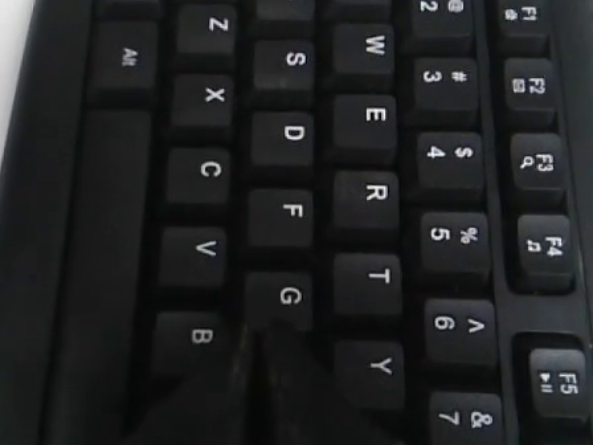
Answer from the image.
* **range to the point at (342, 186) (cm):** 15
* **distance from camera to the point at (303, 351) (cm):** 10
* **viewer distance to the point at (392, 43) (cm):** 16
* **the point at (469, 167) distance from viewpoint (cm):** 15
